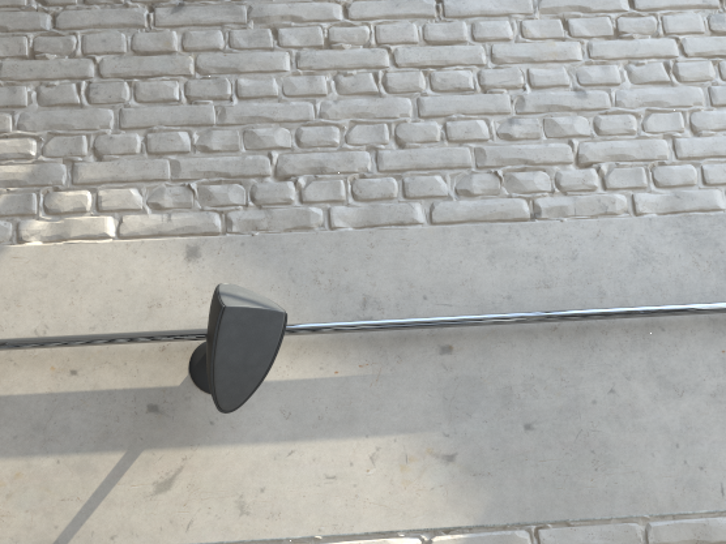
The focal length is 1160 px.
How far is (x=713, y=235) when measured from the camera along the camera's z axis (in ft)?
10.3

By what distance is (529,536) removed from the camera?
9.29 ft

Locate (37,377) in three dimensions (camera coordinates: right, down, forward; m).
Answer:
(-0.80, 0.26, 2.80)

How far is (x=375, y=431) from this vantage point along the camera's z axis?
2.86 meters

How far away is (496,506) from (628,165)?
101 centimetres

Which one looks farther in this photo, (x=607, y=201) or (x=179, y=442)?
(x=607, y=201)

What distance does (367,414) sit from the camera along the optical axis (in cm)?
287

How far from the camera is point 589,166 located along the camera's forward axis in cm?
318

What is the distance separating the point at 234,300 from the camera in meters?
2.60

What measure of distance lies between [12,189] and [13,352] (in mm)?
439

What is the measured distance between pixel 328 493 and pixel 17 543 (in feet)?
2.45

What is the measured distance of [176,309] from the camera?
2896 mm

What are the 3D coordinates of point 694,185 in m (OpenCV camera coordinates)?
(0.89, -0.23, 3.19)

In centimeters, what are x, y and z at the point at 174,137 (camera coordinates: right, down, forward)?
(-50, -36, 304)

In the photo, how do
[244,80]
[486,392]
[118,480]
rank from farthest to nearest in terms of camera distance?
[244,80], [486,392], [118,480]

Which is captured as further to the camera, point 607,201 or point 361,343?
point 607,201

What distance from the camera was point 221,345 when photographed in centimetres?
258

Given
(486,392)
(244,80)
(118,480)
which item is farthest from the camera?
(244,80)

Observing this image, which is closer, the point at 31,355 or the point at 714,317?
the point at 31,355

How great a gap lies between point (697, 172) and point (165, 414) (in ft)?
5.15

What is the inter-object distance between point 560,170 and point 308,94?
2.32 ft

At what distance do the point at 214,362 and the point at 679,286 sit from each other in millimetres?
1267

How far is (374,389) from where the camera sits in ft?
9.49
